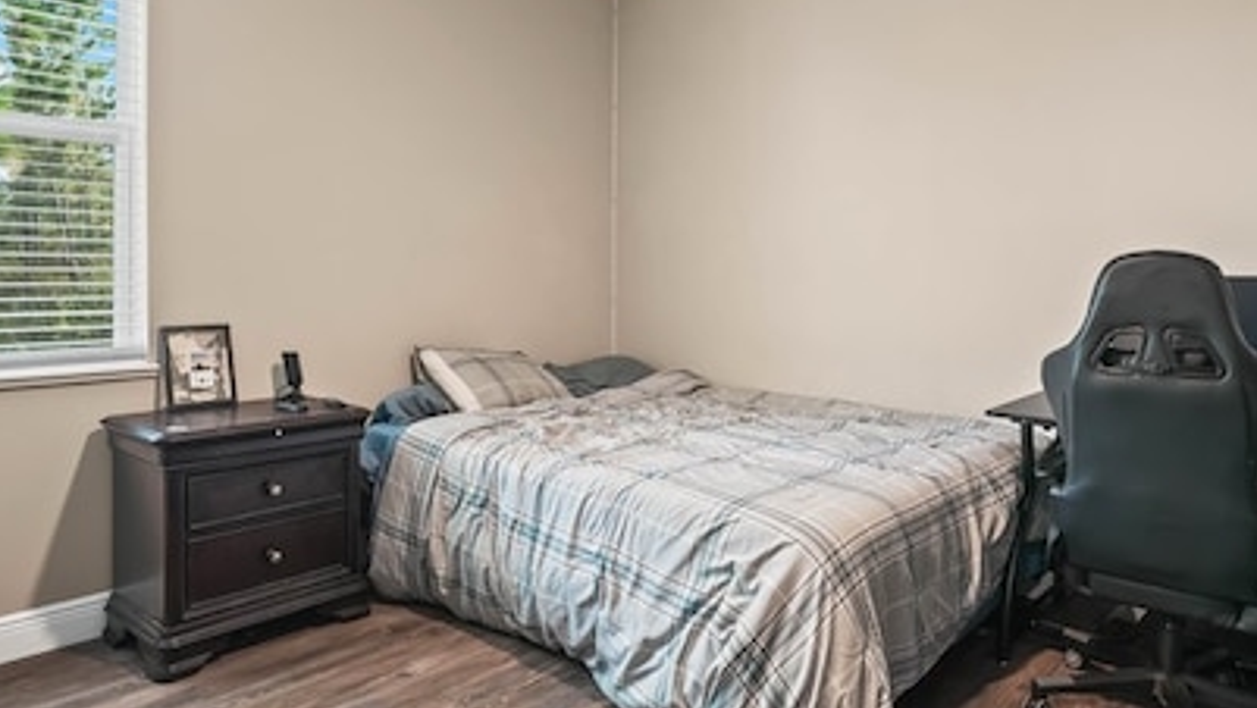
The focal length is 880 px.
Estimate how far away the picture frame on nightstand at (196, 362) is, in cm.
298.6
